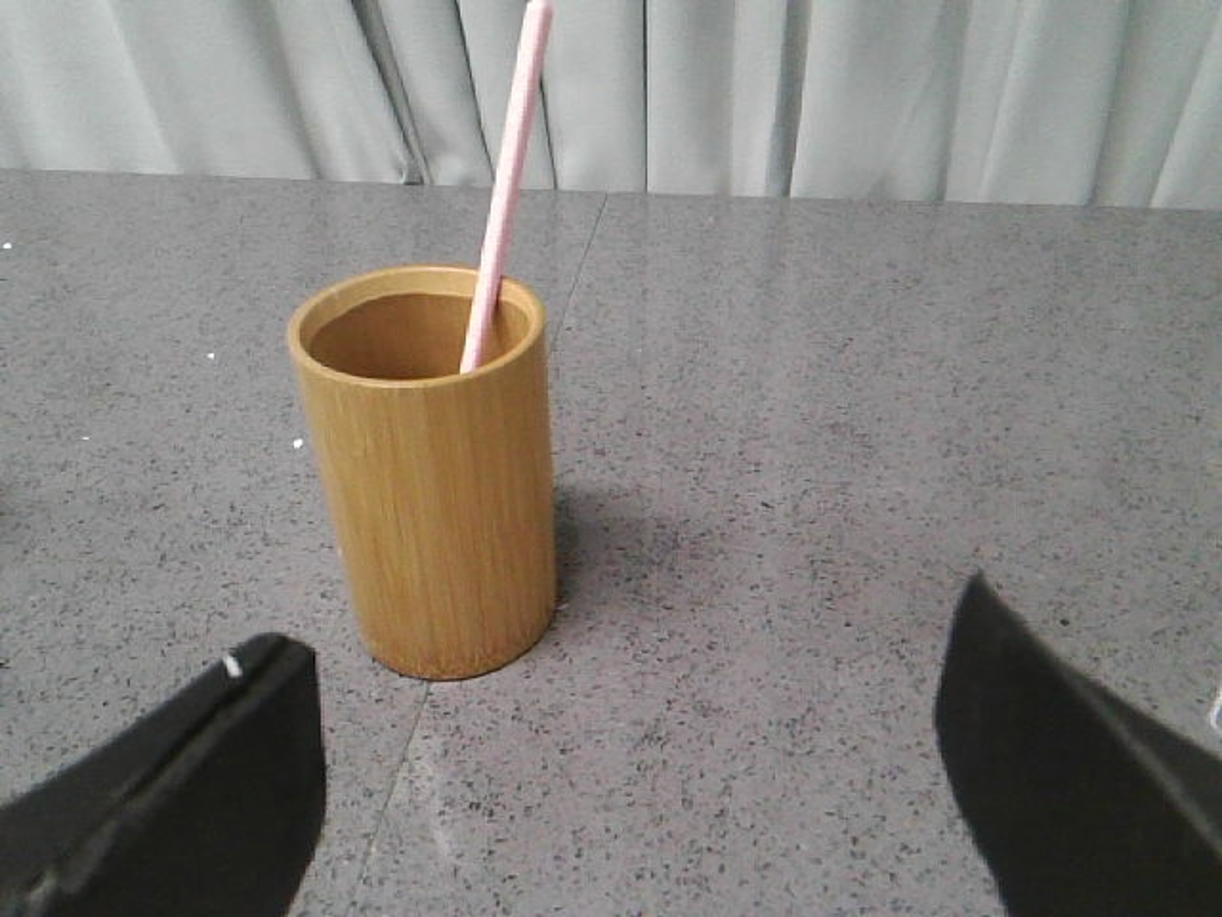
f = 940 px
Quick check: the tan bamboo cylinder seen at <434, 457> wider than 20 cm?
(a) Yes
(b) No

b

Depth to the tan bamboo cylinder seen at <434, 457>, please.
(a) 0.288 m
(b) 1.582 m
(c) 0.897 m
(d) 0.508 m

a

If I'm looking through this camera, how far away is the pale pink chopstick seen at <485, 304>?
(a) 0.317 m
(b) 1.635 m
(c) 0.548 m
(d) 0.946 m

a

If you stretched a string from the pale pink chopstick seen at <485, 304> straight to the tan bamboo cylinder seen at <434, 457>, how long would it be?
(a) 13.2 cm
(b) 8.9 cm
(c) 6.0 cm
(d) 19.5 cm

c

